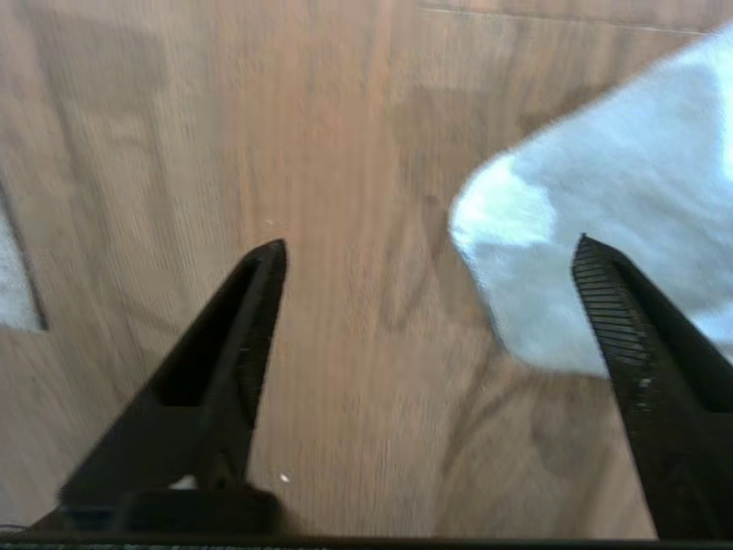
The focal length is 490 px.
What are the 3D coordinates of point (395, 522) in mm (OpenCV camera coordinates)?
(22, 199, 394)

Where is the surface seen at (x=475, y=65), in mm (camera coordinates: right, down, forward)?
(48, -94, 216)

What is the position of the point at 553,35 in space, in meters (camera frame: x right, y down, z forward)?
(0.076, -0.099, 0.196)

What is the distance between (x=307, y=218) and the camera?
0.987 ft

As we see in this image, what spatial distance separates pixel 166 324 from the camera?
0.426 m

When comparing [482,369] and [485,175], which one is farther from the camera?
[482,369]

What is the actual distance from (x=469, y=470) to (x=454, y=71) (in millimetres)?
250

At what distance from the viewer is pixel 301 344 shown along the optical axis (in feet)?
1.159

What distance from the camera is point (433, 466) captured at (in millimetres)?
343

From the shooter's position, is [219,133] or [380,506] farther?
[380,506]

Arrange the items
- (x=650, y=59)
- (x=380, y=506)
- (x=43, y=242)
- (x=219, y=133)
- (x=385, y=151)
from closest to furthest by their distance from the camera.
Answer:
(x=650, y=59) → (x=385, y=151) → (x=219, y=133) → (x=380, y=506) → (x=43, y=242)

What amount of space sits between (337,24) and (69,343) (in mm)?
467

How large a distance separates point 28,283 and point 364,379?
1.267 ft

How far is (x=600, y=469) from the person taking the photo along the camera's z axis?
27.6cm

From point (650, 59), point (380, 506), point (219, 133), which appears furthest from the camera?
point (380, 506)

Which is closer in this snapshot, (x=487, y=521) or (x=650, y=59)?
(x=650, y=59)

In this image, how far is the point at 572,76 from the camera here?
19.9 cm

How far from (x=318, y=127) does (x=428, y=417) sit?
0.640 feet

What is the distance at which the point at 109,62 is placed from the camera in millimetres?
324

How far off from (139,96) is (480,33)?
0.750 ft

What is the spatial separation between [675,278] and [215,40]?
0.260 meters

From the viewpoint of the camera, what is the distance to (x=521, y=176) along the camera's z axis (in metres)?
0.198

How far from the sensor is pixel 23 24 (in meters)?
0.349
